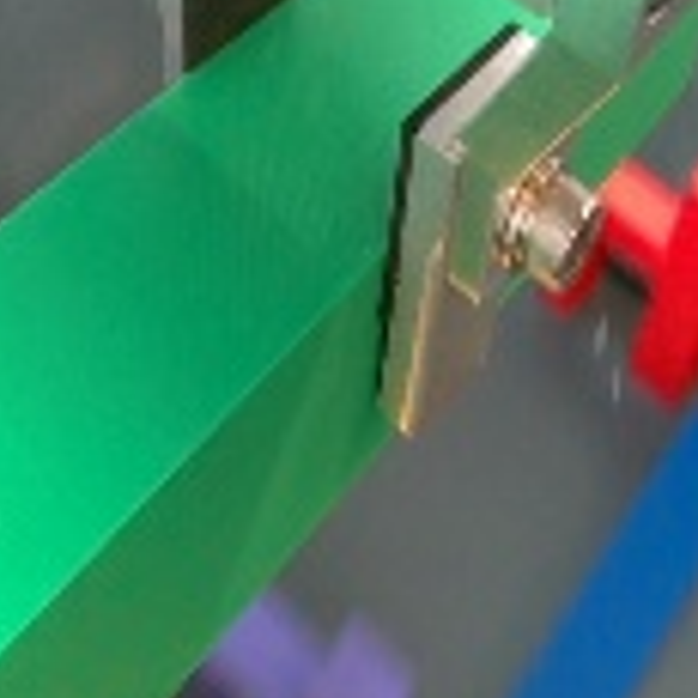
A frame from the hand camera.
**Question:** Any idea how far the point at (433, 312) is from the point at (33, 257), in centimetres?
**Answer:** 6

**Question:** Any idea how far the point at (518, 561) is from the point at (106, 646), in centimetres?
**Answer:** 38

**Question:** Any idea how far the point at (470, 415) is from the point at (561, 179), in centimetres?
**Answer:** 40

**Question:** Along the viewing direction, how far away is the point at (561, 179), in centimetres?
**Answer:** 13

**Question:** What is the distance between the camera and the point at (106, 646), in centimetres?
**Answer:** 12

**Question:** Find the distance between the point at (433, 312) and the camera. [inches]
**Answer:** 6

